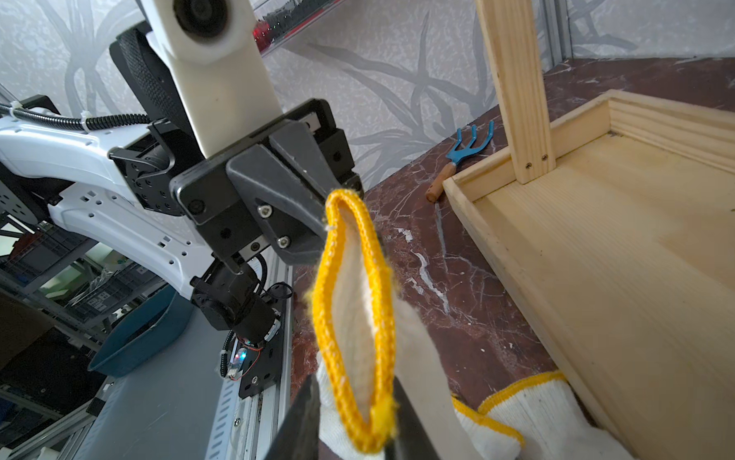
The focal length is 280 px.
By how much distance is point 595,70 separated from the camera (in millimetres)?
531

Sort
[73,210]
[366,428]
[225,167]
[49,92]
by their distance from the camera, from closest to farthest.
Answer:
[366,428], [225,167], [73,210], [49,92]

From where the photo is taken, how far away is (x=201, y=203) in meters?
0.133

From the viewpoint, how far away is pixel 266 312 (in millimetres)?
446

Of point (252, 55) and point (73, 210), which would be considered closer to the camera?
point (252, 55)

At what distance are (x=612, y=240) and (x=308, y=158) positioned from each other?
32.1cm

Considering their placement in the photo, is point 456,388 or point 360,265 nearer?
point 360,265

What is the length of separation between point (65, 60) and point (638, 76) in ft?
3.262

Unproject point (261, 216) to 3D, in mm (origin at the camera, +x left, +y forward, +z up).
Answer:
(56, 142, 6)

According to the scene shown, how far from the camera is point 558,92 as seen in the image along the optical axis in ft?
1.774

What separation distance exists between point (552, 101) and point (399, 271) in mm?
415

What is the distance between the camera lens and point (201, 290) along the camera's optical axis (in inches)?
14.38

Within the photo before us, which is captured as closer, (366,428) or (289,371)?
(366,428)

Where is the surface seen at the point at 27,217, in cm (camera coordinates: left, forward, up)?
(39.9, 29.7, 1.4)

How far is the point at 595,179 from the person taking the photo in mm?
357

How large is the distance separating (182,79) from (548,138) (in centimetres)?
41.3

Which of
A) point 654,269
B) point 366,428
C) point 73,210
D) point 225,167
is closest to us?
point 366,428

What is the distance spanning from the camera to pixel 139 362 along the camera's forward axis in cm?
59.7

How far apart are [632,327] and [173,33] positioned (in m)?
0.346

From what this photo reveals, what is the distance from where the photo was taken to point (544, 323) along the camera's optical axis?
0.228 meters

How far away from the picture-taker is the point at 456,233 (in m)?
0.416

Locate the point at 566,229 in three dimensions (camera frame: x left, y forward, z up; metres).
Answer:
(-0.221, 0.328, 0.001)

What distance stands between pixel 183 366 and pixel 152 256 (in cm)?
28.5
